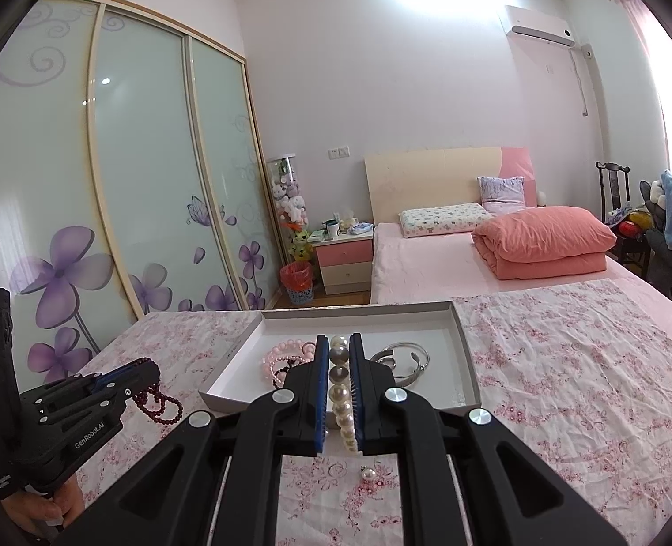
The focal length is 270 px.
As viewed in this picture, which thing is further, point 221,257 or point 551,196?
point 551,196

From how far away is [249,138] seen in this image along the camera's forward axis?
2023 millimetres

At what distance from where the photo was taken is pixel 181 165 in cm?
128.6

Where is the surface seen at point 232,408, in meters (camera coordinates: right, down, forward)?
(-0.123, 0.161, 0.279)

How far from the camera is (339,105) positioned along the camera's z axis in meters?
1.955

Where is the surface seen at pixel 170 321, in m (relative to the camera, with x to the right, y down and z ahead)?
(-0.411, 0.119, 0.578)

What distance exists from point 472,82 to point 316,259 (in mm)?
2069

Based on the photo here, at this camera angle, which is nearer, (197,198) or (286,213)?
(197,198)

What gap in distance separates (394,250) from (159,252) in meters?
1.304

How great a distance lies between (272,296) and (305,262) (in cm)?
40.1

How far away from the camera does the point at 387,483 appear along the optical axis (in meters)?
0.185

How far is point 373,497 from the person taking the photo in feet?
0.568

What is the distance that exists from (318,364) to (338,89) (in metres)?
2.384

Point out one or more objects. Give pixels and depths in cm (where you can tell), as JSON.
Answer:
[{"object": "pearl bracelet", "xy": [341, 398]}, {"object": "floral cloth", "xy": [560, 384], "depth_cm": 21.6}]

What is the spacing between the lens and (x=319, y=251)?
2.101 m

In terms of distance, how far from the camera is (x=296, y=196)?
2141 mm

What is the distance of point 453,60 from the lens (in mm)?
1617

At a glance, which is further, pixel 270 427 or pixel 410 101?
pixel 410 101
